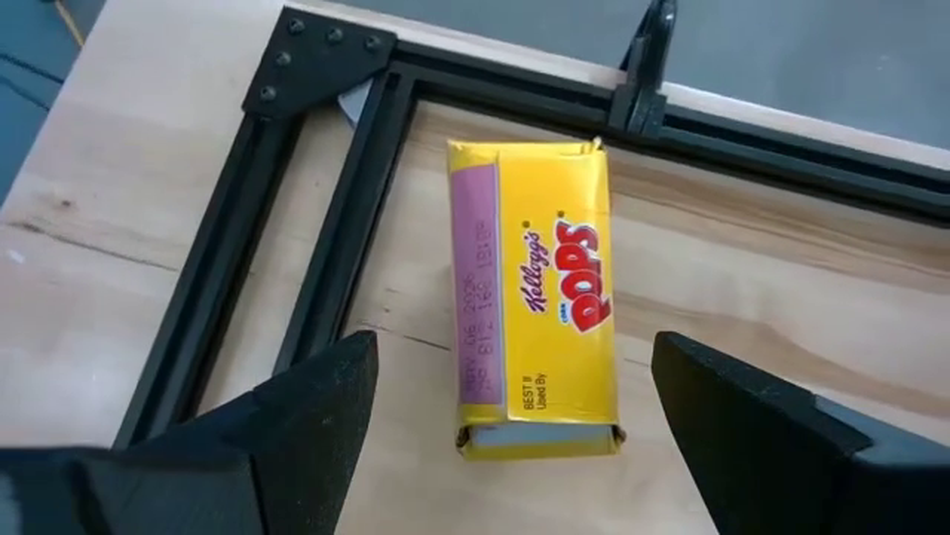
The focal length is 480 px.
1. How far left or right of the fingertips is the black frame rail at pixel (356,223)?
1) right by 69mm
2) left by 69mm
2) left by 69mm
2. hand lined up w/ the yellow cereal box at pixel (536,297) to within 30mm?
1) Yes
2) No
1) Yes
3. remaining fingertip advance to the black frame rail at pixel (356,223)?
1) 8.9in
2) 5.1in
2) 5.1in
